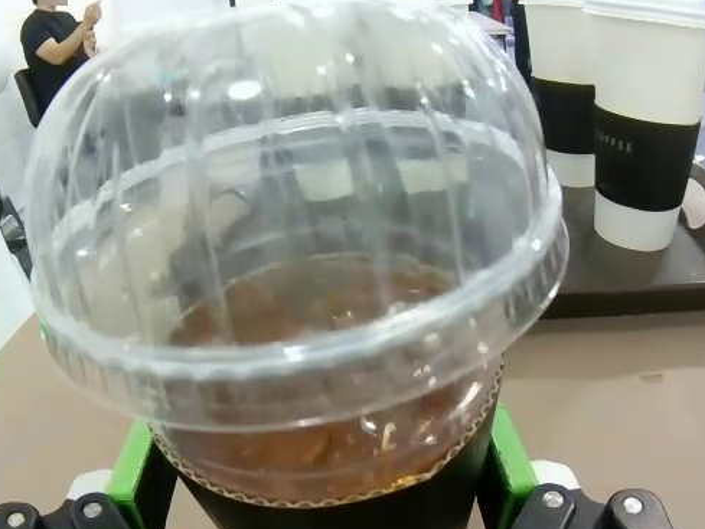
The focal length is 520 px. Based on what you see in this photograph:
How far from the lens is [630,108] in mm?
275

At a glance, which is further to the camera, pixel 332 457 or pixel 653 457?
pixel 653 457

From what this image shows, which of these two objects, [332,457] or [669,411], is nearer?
[332,457]

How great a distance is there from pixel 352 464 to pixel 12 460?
24.1 cm

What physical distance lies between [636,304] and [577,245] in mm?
84

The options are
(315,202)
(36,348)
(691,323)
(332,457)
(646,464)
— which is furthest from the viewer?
(36,348)

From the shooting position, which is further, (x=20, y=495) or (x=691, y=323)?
(x=691, y=323)

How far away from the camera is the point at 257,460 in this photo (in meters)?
0.07

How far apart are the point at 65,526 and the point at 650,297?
11.22 inches

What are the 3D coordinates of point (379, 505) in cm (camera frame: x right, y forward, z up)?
(0.5, 7.8, -3.9)

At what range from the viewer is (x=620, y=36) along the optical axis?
0.26 meters

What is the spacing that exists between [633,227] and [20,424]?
39.7 centimetres

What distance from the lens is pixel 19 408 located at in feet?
0.83

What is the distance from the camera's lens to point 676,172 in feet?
0.93

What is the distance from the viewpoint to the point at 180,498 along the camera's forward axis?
200 mm

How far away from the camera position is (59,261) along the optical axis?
6.1 cm

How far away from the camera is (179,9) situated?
1973 mm

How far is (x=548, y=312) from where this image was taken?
0.28 m

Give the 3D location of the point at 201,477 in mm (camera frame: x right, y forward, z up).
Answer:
(-25, 80, -36)

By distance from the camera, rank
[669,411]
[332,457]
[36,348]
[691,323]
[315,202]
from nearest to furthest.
[315,202], [332,457], [669,411], [691,323], [36,348]

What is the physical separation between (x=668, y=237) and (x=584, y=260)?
2.67 inches

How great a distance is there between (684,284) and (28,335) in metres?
0.42

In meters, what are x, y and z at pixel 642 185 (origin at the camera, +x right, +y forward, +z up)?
(0.185, 0.295, 0.050)
